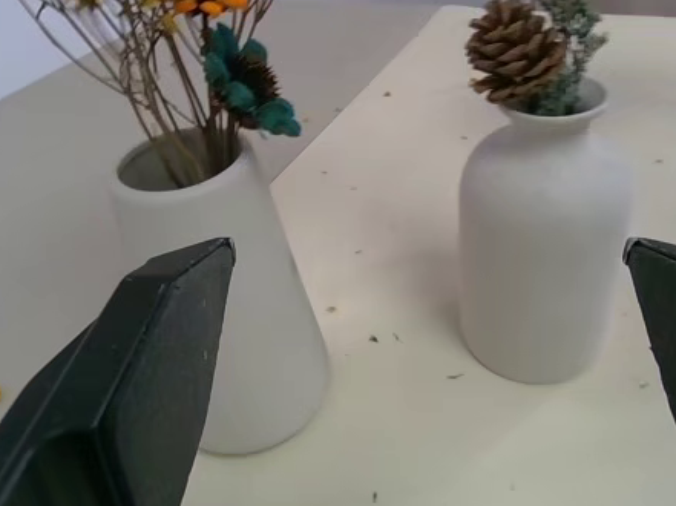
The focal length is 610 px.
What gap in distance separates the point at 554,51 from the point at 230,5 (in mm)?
118

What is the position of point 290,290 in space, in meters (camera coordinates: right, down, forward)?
(-0.021, 0.017, 0.273)

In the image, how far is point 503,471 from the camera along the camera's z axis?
0.265 metres

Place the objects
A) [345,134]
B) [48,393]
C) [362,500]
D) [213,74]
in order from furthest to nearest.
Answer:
[345,134] → [362,500] → [213,74] → [48,393]

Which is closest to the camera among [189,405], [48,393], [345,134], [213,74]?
[48,393]

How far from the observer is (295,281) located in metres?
0.277

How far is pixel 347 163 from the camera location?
477 millimetres

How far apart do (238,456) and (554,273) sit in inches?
6.58

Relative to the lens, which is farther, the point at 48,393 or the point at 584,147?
the point at 584,147

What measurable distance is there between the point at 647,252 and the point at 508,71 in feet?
0.473

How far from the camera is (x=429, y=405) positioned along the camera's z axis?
0.972 ft

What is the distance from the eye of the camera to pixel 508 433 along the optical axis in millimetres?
278

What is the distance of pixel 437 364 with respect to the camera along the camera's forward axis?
0.315m

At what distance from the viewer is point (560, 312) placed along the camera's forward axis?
26.9 cm

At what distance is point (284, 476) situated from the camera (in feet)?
0.915

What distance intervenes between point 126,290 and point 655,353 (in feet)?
0.260

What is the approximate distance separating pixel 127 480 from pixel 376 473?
22.4 centimetres

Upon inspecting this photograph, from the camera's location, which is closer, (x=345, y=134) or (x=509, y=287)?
(x=509, y=287)

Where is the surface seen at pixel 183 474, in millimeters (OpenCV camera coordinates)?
(-20, 29, 82)

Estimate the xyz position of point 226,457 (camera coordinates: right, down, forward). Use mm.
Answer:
(-52, 95, 291)

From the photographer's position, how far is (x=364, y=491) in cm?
26.8

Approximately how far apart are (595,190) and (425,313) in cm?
13.2

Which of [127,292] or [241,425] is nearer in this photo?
[127,292]
